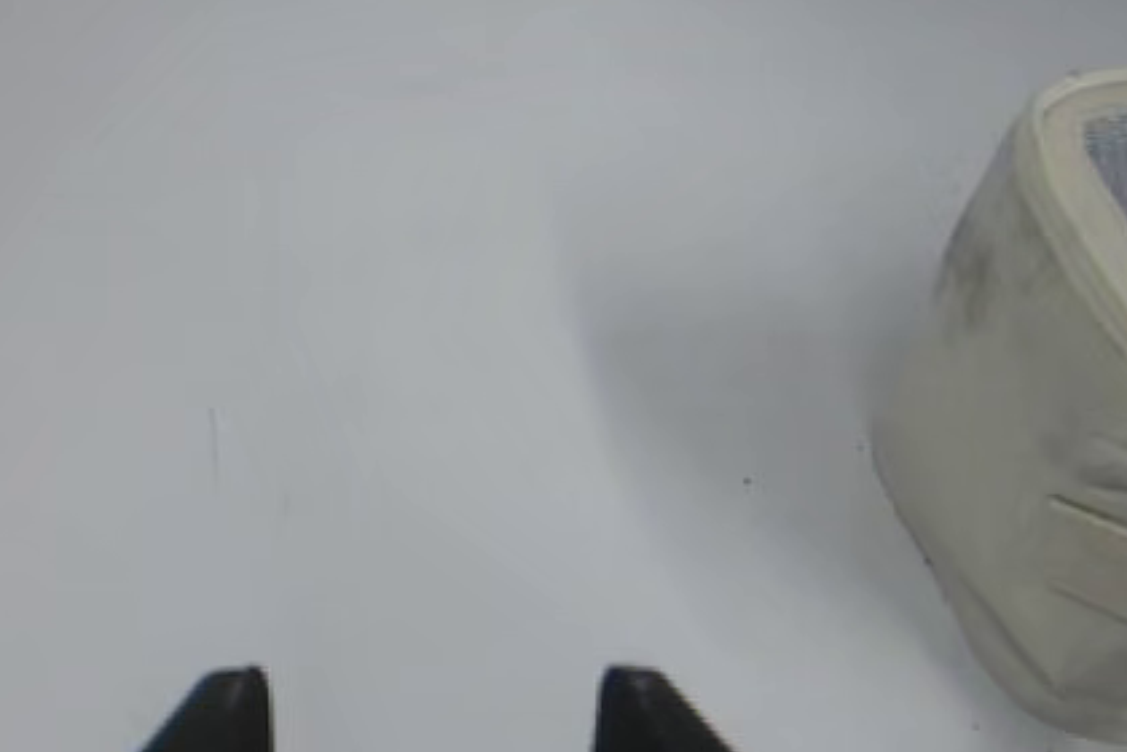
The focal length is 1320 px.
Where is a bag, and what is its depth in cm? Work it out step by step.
Position in the image: (1063, 439)
Edge pixels: (1065, 84), (1065, 726)
Apparent size = 726 − 84 = 642 px
Physical size ≈ 18.8 cm
Depth = focal length × physical size ÷ apparent size = 1320 × 18.8 ÷ 642 = 38.7 cm
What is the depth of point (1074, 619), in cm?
37.8
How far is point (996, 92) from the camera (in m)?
0.637
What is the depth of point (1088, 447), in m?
0.355
